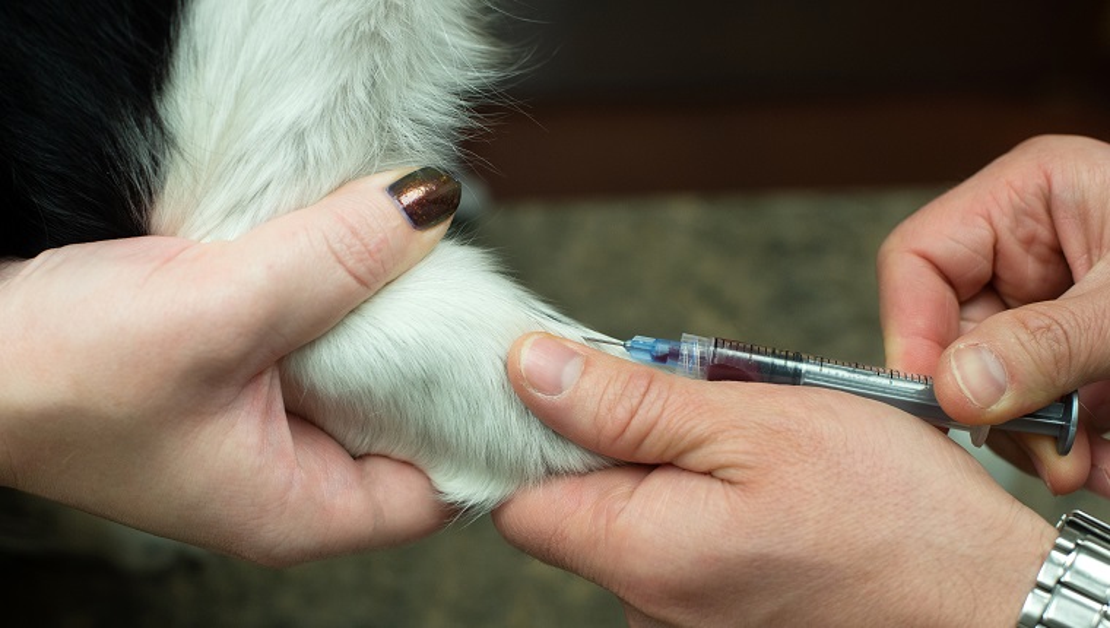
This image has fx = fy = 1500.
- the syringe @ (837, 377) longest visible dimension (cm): 10.3
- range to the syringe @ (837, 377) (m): 0.336
